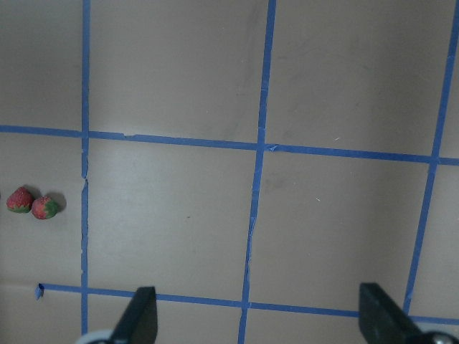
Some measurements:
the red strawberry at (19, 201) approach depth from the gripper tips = 293 mm
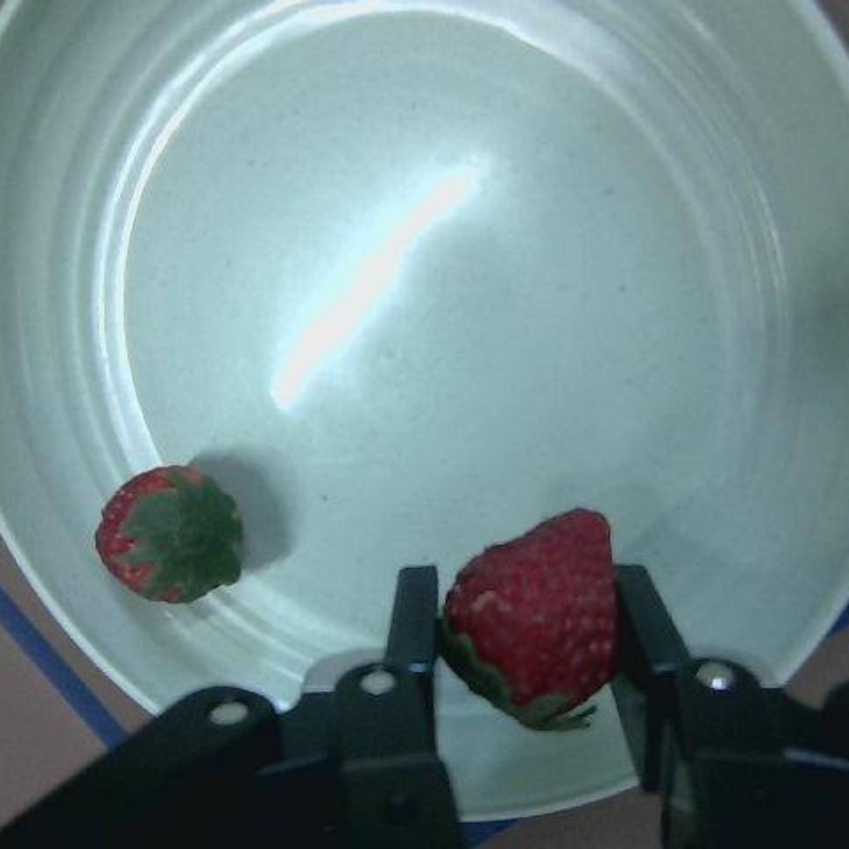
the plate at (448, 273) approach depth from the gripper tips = 25 mm
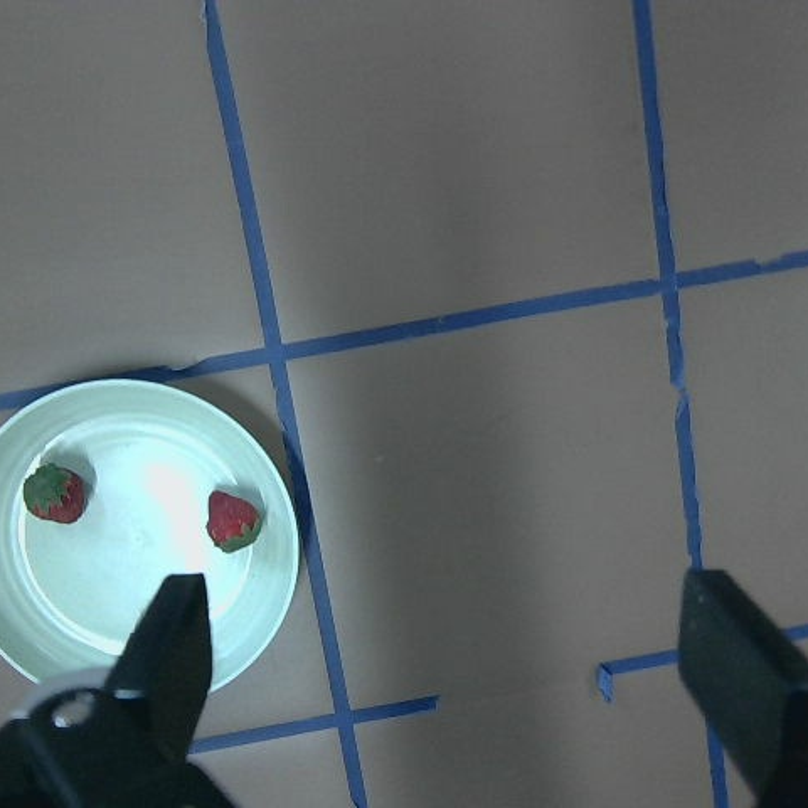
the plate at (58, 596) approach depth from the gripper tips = 290 mm
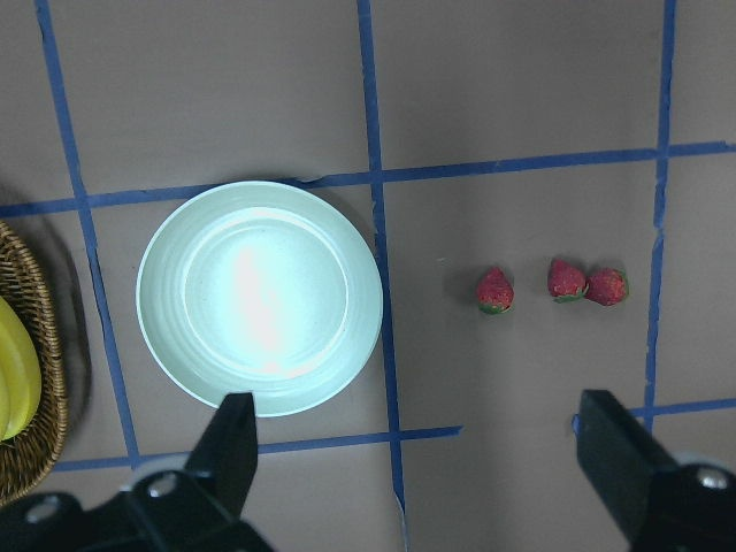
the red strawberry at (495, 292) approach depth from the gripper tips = 281 mm
